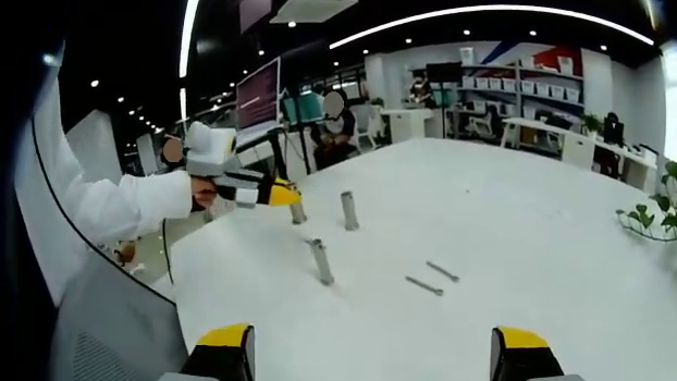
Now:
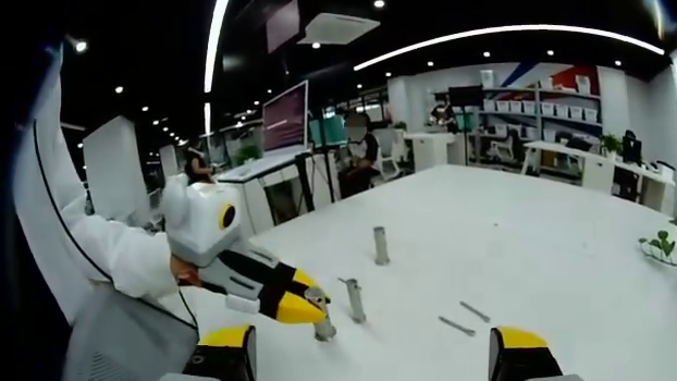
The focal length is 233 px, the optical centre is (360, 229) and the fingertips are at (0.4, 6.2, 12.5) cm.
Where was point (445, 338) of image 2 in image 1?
[413, 298]
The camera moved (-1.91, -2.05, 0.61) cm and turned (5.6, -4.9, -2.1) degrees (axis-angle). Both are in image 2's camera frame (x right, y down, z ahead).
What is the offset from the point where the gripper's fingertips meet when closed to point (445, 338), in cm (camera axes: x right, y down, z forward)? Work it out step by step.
Same point in image 1: (413, 298)
Lens distortion: too large to triangulate
Depth: about 23.3 cm
Right of the camera: about 9.7 cm
Down from the camera: about 12.4 cm
From the fingertips = (right, down, depth) - fingertips = (9.7, 12.4, 23.3) - (0.4, 6.2, 12.5) = (9.3, 6.2, 10.8) cm
Is that point where the fingertips would close? no
